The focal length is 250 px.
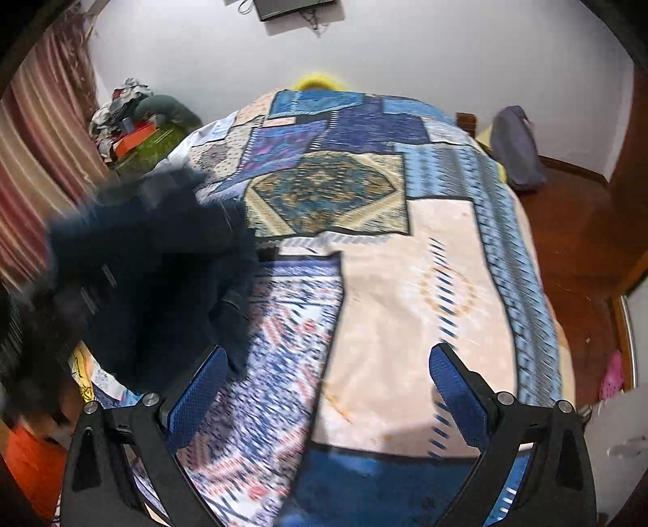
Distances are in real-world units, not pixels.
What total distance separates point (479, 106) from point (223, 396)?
5.364 feet

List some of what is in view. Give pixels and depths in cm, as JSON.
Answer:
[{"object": "bed", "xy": [425, 284], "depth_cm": 22.0}, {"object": "patchwork quilt", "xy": [324, 191], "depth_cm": 31.6}]

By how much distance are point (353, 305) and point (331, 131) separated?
0.39m

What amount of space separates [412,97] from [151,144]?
1624 mm

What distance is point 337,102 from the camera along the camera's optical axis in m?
0.55

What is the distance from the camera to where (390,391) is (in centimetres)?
18.1

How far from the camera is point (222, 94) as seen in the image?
1187mm

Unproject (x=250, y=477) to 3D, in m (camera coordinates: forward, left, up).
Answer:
(0.148, 0.065, -0.170)

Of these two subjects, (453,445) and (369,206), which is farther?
(369,206)

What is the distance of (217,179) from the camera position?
50.8 centimetres

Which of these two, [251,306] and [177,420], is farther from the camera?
[251,306]

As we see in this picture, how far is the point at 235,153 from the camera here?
55.2cm

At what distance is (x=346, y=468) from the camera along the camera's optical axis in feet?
0.50

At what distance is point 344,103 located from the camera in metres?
0.54

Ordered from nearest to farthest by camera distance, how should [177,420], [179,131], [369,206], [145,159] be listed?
[177,420] → [369,206] → [145,159] → [179,131]

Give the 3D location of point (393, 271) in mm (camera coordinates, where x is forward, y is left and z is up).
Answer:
(239, -65, 2)

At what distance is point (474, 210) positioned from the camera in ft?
0.94

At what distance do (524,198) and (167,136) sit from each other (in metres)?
2.22
